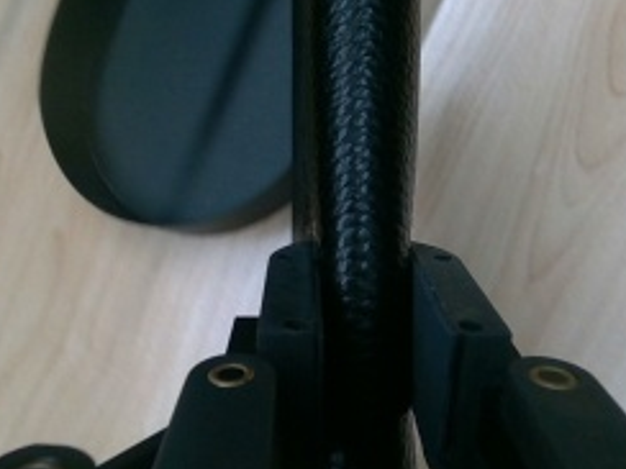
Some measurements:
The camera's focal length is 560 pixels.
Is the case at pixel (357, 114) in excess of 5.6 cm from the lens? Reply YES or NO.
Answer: YES
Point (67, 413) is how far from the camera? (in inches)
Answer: About 10.9 in
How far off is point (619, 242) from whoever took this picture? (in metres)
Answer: About 0.206 m
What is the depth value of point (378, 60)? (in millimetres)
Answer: About 94 mm
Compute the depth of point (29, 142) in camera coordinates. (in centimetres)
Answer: About 30.5 cm
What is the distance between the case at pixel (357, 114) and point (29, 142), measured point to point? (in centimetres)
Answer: About 26.9 cm
